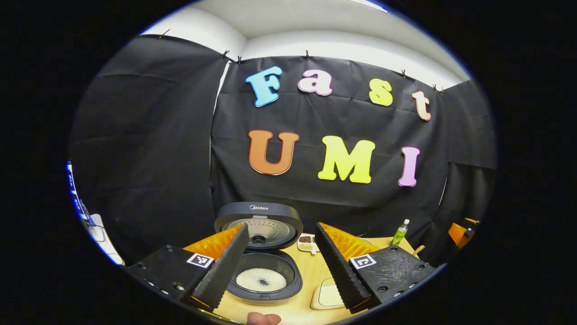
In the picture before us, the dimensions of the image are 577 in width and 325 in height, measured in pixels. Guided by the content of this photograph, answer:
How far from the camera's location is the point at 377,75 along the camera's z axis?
0.68 meters

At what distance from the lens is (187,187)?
28.51 inches

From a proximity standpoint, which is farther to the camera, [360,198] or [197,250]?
[360,198]

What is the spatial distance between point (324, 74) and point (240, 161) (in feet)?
2.81

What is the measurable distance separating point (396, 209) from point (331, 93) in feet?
3.02

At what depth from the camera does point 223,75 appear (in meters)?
0.84

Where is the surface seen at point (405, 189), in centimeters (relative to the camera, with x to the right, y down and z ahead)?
(72.7, 17.8, 65.6)

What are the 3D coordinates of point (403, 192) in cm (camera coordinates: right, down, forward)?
(71.3, 20.3, 66.1)

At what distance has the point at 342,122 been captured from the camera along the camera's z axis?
2.561 feet

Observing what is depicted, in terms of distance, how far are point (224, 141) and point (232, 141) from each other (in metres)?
0.06

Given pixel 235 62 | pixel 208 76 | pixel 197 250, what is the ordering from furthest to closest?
pixel 235 62
pixel 208 76
pixel 197 250

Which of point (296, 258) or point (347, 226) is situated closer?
point (296, 258)

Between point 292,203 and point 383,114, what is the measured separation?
2.835 ft

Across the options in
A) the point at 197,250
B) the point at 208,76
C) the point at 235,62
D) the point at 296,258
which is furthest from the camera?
the point at 235,62

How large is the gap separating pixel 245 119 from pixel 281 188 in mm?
543

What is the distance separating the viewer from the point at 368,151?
0.77 meters

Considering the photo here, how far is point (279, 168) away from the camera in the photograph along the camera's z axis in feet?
2.80

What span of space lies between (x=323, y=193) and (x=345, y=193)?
13.6 centimetres

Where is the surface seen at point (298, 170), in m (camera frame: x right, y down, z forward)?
(0.059, 0.043, 0.839)

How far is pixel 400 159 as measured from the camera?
68.2 cm

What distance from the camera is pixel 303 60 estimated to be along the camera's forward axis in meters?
0.77

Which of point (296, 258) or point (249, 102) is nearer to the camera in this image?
point (296, 258)

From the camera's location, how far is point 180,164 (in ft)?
2.20
